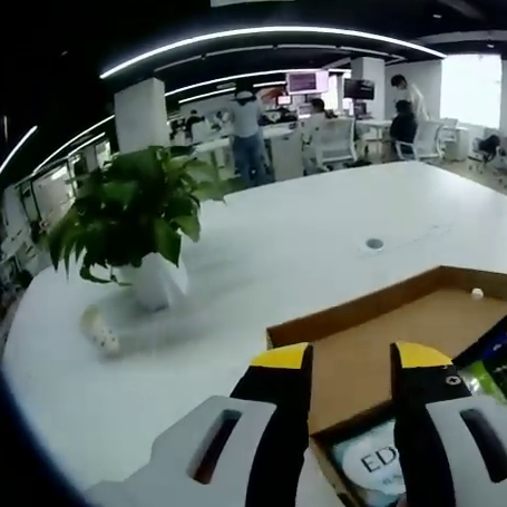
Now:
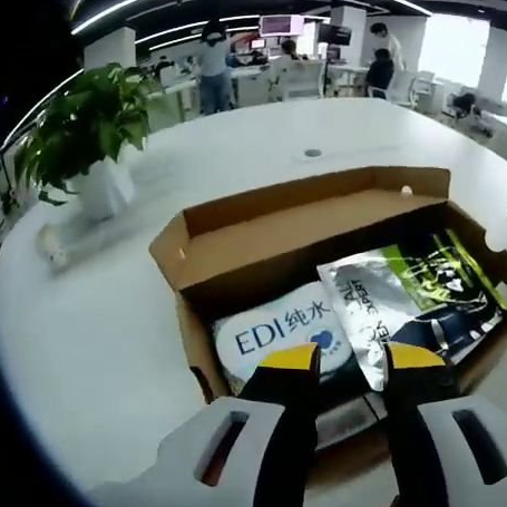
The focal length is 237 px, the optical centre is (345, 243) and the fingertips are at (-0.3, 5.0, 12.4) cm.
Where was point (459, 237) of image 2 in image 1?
out of view
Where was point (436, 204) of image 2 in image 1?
out of view
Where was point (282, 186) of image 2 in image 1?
[365, 300]
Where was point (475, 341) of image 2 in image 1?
out of view
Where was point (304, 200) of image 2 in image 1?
[383, 309]
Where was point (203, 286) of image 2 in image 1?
[330, 428]
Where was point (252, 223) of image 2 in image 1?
[341, 339]
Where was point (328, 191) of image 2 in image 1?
[404, 297]
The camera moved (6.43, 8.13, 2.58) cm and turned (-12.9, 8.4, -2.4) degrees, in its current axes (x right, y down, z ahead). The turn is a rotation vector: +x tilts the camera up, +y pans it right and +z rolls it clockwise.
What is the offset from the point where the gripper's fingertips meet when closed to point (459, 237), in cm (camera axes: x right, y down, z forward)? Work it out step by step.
In image 1: out of view, so can't triangulate
Depth ≈ 25.4 cm
Right of the camera ≈ 13.4 cm
Down from the camera ≈ -0.7 cm
From the fingertips = (right, down, depth) - fingertips = (13.4, -0.7, 25.4) - (-0.3, 5.0, 12.4) = (13.7, -5.7, 13.0) cm
If I closed now, would that point be between the fingertips? no
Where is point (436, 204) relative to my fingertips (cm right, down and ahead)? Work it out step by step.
In image 1: out of view, so can't triangulate
Depth ≈ 25.4 cm
Right of the camera ≈ 10.4 cm
Down from the camera ≈ -4.5 cm
From the fingertips = (right, down, depth) - fingertips = (10.4, -4.5, 25.4) - (-0.3, 5.0, 12.4) = (10.7, -9.5, 13.0) cm
If I closed now, would that point be between the fingertips? no
